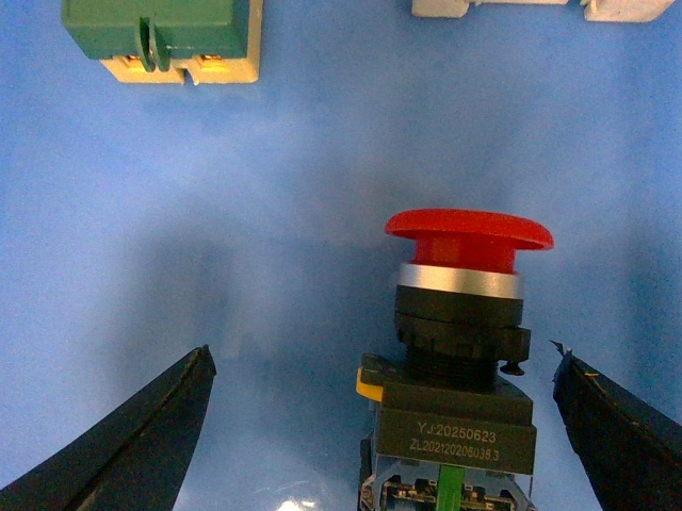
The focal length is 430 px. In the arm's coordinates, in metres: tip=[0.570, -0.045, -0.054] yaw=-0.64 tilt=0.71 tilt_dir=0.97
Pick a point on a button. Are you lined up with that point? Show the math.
Button: at (457, 318)
Where the gripper would land if lowered vertically: (377, 351)
Gap right in the picture ≈ 0.015 m
Gap up in the picture ≈ 0.008 m
Picture right, in the arm's axes = (cos(yaw), sin(yaw)) = (cos(-0.64), sin(-0.64)) = (0.802, -0.597)
Picture up, in the arm's axes = (-sin(yaw), cos(yaw)) = (0.597, 0.802)
Move = gap right × picture right + gap up × picture up = 0.015 × (0.802, -0.597) + 0.008 × (0.597, 0.802) = (0.017, -0.003) m
New position = tip + move = (0.570, -0.045) + (0.017, -0.003) = (0.587, -0.048) m
Distance to move = √(0.017² + (-0.003)²) = 0.017 m
Lined up (within 0.02 m)? 0.017 < 0.02, so yes
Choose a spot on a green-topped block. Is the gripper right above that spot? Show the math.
Green-topped block: at (161, 27)
Where the gripper would land if lowered vertically: (377, 351)
Gap right in the picture ≈ -0.051 m
Gap up in the picture ≈ 0.074 m
Picture right, in the arm's axes = (cos(yaw), sin(yaw)) = (cos(-0.64), sin(-0.64)) = (0.802, -0.597)
Picture up, in the arm's axes = (-sin(yaw), cos(yaw)) = (0.597, 0.802)
Move = gap right × picture right + gap up × picture up = -0.051 × (0.802, -0.597) + 0.074 × (0.597, 0.802) = (0.003, 0.090) m
New position = tip + move = (0.570, -0.045) + (0.003, 0.090) = (0.573, 0.045) m
Distance to move = √(0.003² + 0.090²) = 0.090 m
Lined up (within 0.02 m)? 0.090 ≥ 0.02, so no
